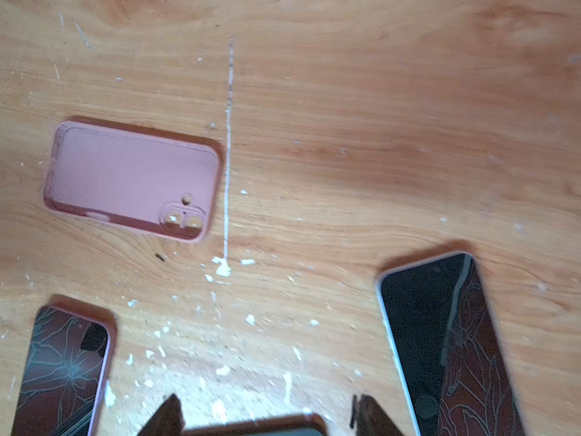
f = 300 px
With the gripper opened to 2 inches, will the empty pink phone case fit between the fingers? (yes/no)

no

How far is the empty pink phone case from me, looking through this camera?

about 10 inches

